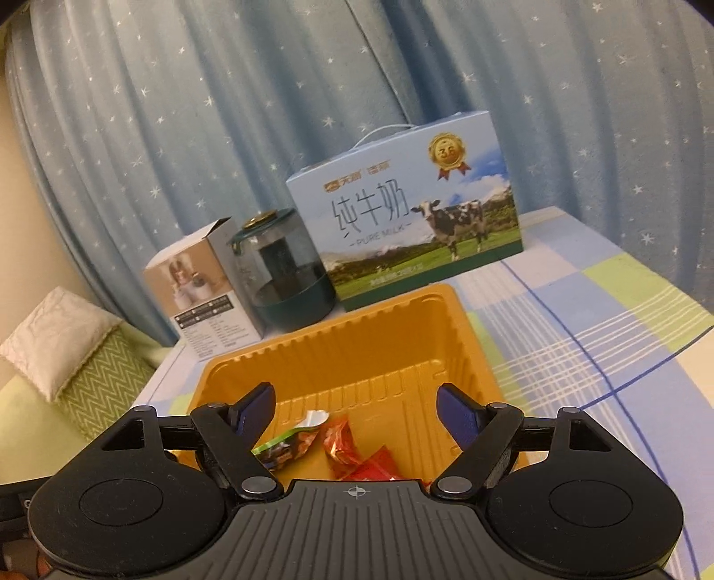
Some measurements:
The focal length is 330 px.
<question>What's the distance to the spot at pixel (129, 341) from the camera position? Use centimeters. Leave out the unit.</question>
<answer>107.4</answer>
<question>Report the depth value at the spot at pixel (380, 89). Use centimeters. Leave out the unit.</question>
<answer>47.0</answer>
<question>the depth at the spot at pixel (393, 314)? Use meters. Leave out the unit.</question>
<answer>0.303</answer>
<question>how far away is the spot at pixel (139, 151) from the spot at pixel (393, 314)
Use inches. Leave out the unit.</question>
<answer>36.3</answer>
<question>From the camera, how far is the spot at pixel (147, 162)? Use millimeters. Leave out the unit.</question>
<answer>759</answer>
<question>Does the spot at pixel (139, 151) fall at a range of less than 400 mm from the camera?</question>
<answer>no</answer>
